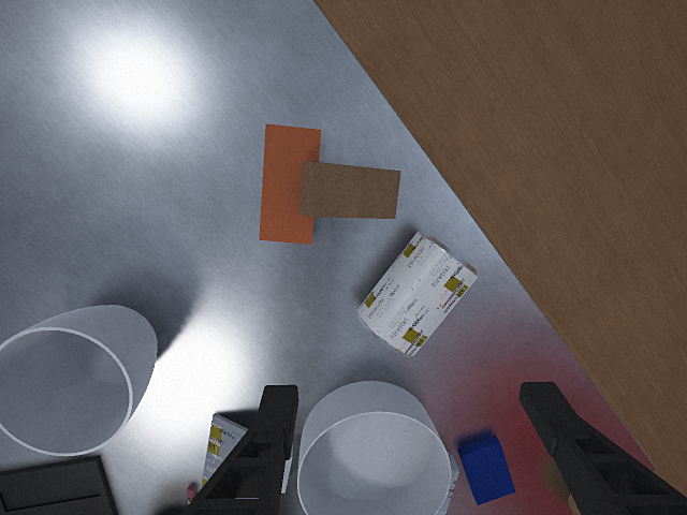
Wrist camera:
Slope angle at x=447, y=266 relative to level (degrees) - 11 degrees
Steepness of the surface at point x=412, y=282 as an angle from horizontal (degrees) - 35 degrees
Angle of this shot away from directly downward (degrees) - 13 degrees
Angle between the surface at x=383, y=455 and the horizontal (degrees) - 0 degrees
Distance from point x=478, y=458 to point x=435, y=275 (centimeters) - 26.2cm
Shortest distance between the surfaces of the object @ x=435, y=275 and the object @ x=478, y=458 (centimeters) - 16.5cm
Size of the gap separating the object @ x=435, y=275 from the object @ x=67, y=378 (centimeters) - 20.7cm
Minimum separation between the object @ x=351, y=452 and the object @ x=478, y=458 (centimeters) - 3.1cm
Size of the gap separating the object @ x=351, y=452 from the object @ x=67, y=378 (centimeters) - 16.8cm
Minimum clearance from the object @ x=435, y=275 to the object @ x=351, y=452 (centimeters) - 5.6cm
